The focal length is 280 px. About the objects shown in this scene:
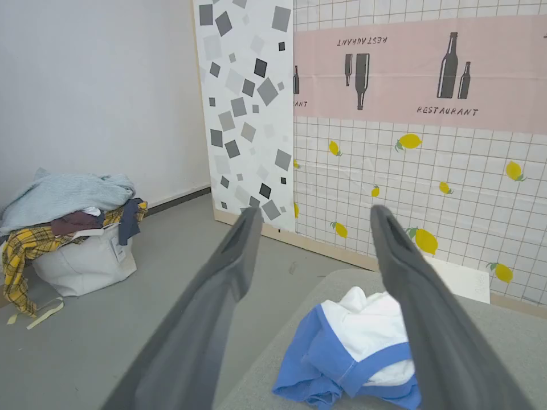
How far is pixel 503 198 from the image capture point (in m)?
0.77

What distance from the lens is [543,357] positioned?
349 millimetres

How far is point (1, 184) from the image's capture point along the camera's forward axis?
3.818 ft

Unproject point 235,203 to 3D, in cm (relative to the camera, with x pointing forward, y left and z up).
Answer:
(146.6, 19.3, 0.9)

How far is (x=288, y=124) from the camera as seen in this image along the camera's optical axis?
1.12 meters

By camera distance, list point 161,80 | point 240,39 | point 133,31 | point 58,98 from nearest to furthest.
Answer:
point 240,39
point 58,98
point 133,31
point 161,80

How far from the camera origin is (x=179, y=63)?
63.12 inches

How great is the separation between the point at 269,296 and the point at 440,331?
105.6 cm

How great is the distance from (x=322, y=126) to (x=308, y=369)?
873mm

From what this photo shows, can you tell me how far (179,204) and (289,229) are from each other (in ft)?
2.90

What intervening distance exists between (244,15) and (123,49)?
0.68 metres

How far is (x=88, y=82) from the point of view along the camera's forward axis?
130.3cm

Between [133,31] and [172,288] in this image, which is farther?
[133,31]

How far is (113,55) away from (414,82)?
134.6 centimetres

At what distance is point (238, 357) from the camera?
852 mm

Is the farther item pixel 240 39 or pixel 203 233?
pixel 203 233

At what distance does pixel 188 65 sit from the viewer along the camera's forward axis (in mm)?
1645

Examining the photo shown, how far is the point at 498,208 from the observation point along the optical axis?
2.571 feet

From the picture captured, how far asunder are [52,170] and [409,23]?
5.005 ft

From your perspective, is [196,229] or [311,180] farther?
[196,229]

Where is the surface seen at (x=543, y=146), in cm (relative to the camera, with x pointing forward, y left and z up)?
(66.9, -75.0, 16.2)

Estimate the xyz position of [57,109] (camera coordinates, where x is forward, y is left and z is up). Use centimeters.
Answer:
(124.7, 92.1, 41.3)

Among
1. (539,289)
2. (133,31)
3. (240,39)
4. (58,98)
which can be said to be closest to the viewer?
(539,289)
